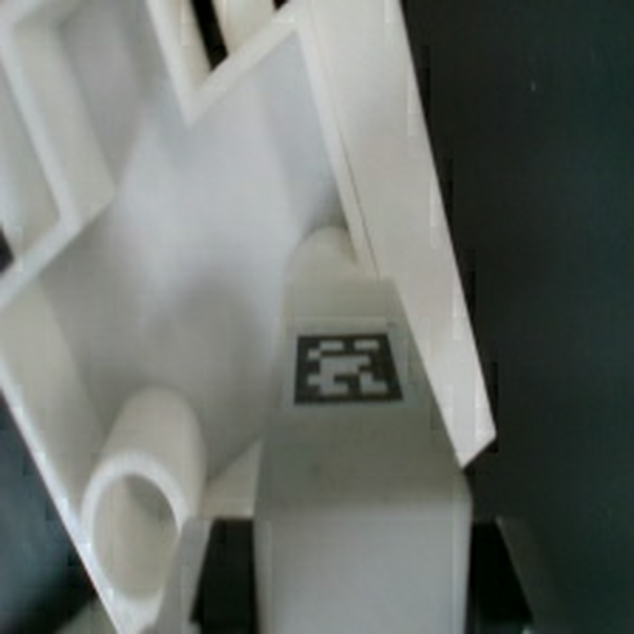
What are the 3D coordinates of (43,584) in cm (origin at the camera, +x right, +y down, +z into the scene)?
(-10.6, 5.8, 17.0)

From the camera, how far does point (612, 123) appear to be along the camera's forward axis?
152 millimetres

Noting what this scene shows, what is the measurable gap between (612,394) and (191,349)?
0.158 m

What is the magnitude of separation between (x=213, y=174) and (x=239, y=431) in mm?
53

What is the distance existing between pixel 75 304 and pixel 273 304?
66 millimetres

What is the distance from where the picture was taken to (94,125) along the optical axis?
140 mm

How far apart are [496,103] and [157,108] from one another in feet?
0.359

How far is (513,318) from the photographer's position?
0.535ft

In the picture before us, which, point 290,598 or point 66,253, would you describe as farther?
point 66,253

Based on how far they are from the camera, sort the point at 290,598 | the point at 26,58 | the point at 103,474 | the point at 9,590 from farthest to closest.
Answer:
the point at 9,590, the point at 103,474, the point at 26,58, the point at 290,598

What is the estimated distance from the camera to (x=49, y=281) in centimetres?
14.8

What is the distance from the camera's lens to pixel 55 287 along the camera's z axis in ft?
0.487

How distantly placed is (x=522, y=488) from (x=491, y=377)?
0.031 metres

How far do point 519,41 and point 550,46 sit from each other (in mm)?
11

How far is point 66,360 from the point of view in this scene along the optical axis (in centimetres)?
15.2

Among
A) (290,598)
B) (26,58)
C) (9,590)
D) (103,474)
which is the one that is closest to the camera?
(290,598)

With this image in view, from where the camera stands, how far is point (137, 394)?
0.158m

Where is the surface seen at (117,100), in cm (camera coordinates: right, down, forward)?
(-6.3, -3.7, 13.9)

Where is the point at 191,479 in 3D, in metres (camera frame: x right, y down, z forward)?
(-0.042, 0.031, 0.146)

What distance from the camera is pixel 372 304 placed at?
10.1 centimetres

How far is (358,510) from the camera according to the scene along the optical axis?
0.207 feet

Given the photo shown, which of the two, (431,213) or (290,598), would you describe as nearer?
(290,598)
